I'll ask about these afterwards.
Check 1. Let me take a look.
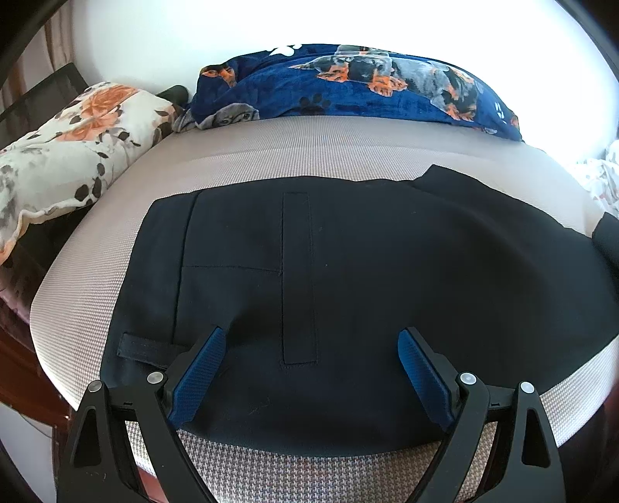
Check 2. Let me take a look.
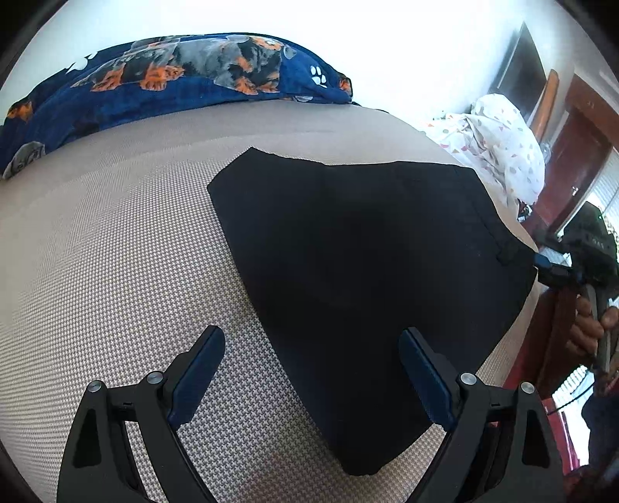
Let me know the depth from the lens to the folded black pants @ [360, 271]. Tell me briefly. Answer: Somewhere near 15.7 centimetres.
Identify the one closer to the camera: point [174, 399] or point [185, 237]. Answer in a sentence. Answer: The nearer one is point [174, 399].
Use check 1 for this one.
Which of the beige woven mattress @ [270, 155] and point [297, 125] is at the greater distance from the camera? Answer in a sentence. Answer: Point [297, 125] is farther.
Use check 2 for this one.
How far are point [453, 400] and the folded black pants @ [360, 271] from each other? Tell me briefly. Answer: Estimated: 10.6 centimetres.
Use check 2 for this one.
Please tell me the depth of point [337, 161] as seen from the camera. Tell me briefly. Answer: Roughly 29.0 centimetres from the viewpoint.
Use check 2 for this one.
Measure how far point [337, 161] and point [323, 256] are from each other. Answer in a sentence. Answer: It's about 18.4 centimetres.
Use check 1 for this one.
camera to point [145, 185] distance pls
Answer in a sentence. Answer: Point [145, 185] sits about 28.3 centimetres away.
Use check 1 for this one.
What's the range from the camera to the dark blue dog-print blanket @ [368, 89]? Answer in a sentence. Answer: It's about 37.3 centimetres away.
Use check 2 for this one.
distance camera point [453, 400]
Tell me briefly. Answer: Looks like 6.0 centimetres.
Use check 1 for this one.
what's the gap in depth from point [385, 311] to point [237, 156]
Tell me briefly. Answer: Approximately 18.7 centimetres.
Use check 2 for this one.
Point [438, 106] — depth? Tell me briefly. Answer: Roughly 78.6 centimetres from the viewpoint.
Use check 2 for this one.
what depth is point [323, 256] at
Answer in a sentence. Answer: It's 15.9 centimetres away.
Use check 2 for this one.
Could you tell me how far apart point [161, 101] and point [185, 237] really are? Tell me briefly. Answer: 33.2 centimetres
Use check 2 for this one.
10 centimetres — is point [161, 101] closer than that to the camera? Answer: nope
